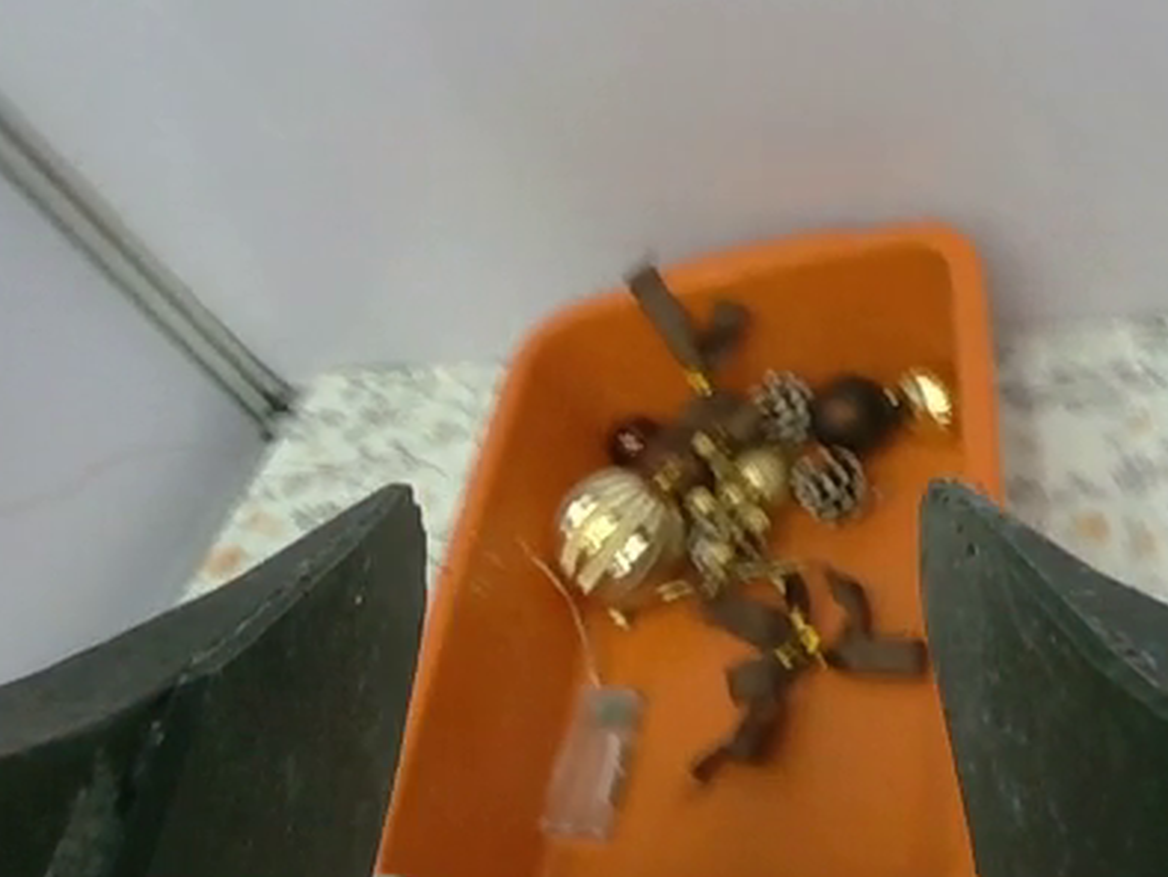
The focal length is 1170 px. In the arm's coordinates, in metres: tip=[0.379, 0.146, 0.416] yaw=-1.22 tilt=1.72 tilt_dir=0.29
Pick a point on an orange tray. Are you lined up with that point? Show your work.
Orange tray: pixel (816, 863)
Spot straight below the gripper: below the picture
Gap right in the picture ~ -0.109 m
Gap up in the picture ~ 0.146 m
Picture right, in the arm's axes = (cos(yaw), sin(yaw)) = (cos(-1.22), sin(-1.22)) = (0.344, -0.939)
Picture up, in the arm's axes = (-sin(yaw), cos(yaw)) = (0.939, 0.344)
Move = gap right * picture right + gap up * picture up = -0.109 * (0.344, -0.939) + 0.146 * (0.939, 0.344) = (0.100, 0.153) m
Target = tip + move = (0.379, 0.146) + (0.100, 0.153) = (0.479, 0.299) m
Length of the move = sqrt(0.100**2 + 0.153**2) = 0.183 m
Lined up (within 0.02 m)? 0.183 >= 0.02, so no
